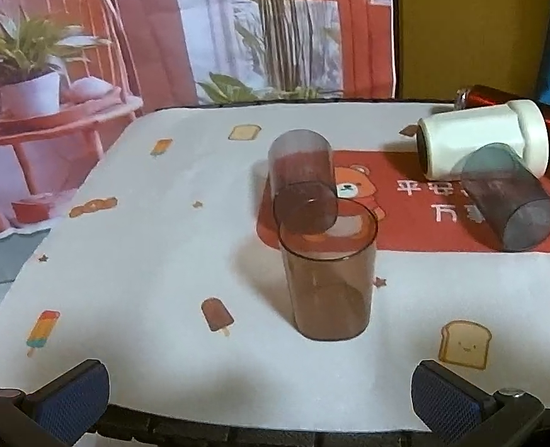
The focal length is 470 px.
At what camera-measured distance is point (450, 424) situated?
0.11 meters

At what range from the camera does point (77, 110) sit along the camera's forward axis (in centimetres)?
82.7

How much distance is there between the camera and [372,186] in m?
0.48

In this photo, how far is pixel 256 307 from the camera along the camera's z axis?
1.219ft

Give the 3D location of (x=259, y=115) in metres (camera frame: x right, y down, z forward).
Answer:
(-0.021, -0.151, 0.645)

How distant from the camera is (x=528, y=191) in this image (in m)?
0.36

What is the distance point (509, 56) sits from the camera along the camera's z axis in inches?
25.28

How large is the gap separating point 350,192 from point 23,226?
841mm

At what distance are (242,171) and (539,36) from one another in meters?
0.49

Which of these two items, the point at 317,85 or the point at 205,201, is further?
the point at 317,85

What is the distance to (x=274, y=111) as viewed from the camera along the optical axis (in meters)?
0.65

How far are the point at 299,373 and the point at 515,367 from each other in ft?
0.52

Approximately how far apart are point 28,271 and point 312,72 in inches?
23.63

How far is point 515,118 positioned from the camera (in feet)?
1.39

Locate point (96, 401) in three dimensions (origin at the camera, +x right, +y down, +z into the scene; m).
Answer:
(-0.050, 0.049, 0.118)

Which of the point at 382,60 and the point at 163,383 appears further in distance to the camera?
the point at 382,60

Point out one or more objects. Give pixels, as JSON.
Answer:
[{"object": "smoky-purple see-through cup", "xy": [303, 188]}, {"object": "brown see-through plastic cup", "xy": [326, 281]}]

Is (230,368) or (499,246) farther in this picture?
(499,246)
